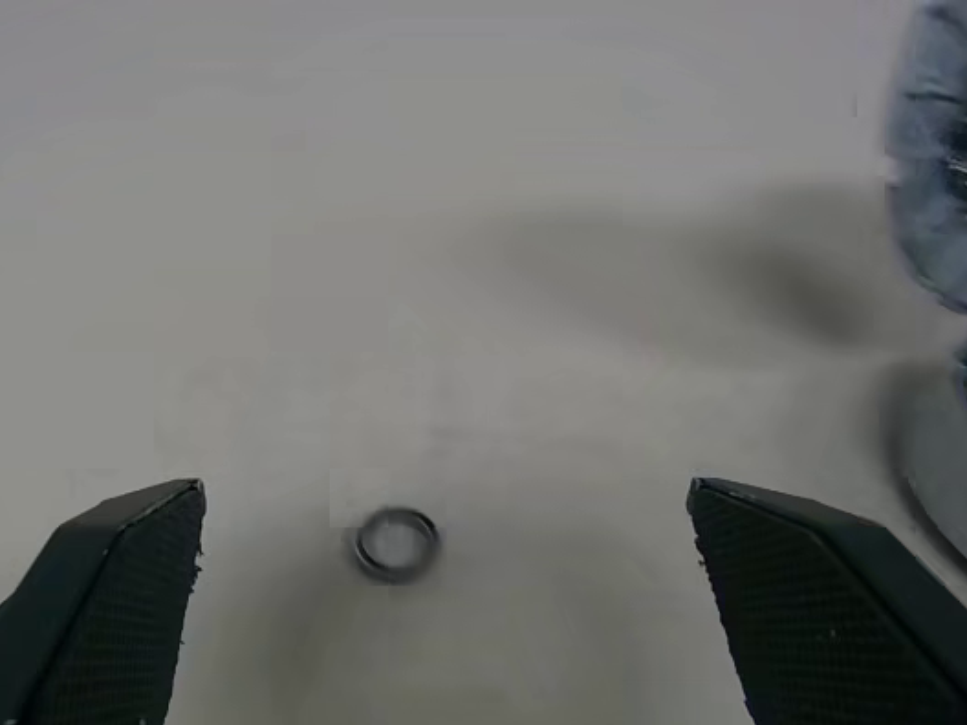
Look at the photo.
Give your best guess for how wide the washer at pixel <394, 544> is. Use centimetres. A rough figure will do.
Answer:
2 centimetres wide.
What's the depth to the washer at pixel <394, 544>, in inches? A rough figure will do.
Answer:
Around 7 inches.
